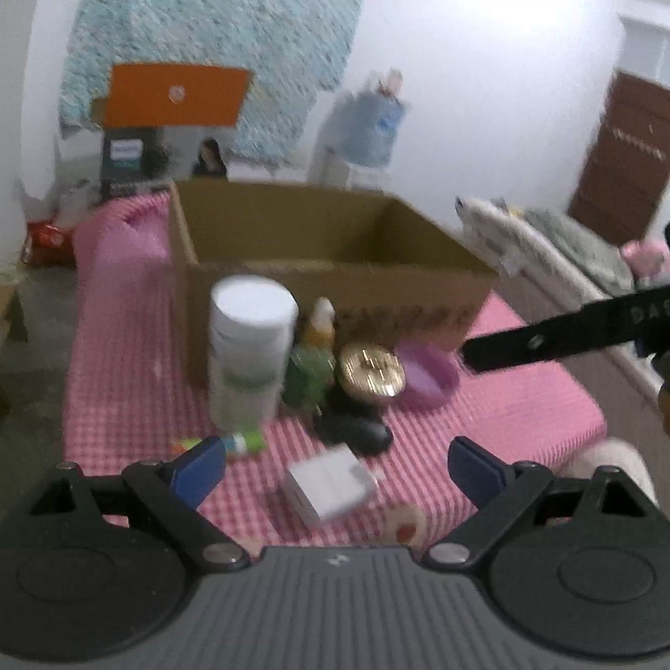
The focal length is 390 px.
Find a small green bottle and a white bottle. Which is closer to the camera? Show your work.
Small green bottle: at (311, 368), depth: about 28.6 cm
White bottle: at (251, 345), depth: about 22.7 cm
Comparison: 22.7 < 28.6
Answer: white bottle
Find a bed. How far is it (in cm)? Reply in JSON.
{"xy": [562, 262], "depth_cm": 72.6}
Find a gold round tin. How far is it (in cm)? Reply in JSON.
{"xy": [372, 368], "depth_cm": 31.5}
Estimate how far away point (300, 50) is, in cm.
144.8
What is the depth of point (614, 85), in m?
1.98
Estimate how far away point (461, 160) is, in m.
2.15
